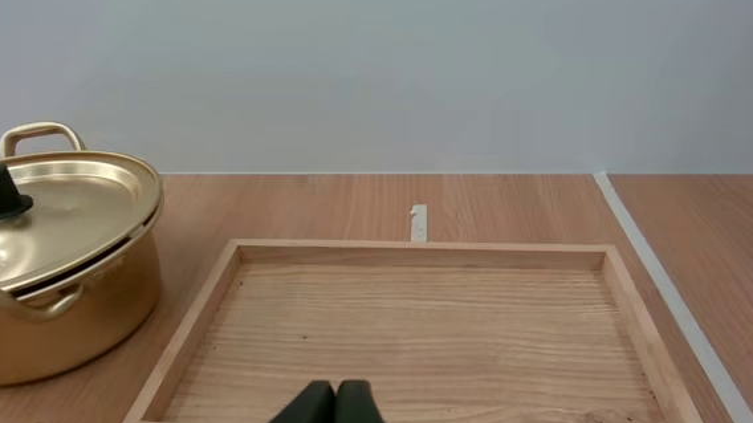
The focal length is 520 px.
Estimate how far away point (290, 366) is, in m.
0.280
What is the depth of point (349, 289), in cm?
33.2
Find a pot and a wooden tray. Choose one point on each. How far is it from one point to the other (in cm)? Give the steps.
Pot: pixel (64, 264), depth ≈ 24.8 cm
Wooden tray: pixel (517, 365), depth ≈ 27.7 cm
Offset in the image plane ≈ 23.2 cm
Depth offset = 27.7 − 24.8 = 2.9 cm
Distance = √(offset in the image plane² + depth offset²) = √(23.2² + 2.9²) = 23.4 cm
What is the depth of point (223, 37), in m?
0.418
